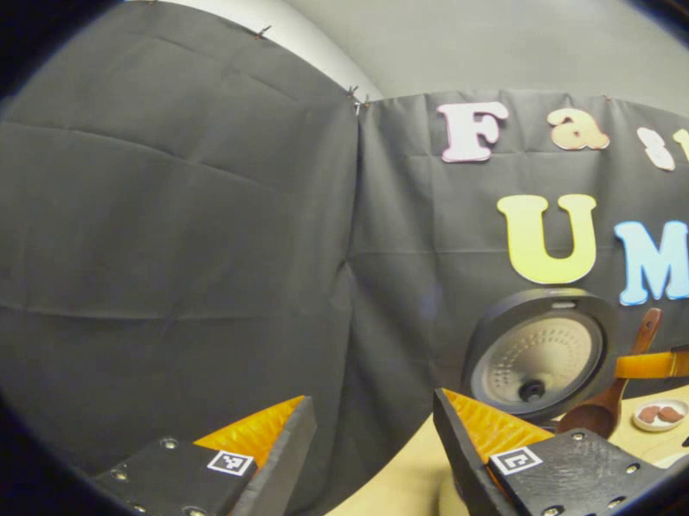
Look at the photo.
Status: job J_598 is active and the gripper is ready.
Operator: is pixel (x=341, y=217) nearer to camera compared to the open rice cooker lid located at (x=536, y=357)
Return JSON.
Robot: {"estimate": false}
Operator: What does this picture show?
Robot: A gripper's two jaws face a table with an open round lid, a wooden spoon and a small white dish, in front of a dark cloth decorated with colorful letters.
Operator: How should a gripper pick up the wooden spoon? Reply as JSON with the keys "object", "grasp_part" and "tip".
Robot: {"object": "wooden spoon", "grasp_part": "handle", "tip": "close the jaws gently around the handle and lift slowly"}
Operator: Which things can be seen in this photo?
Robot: Gripper jaws, colorful letters, a dark cloth, an open lid, a wooden spoon and a small white dish with brown pieces.
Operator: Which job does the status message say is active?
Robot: Job J_598
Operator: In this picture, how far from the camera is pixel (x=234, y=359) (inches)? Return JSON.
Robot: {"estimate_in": 24.8}
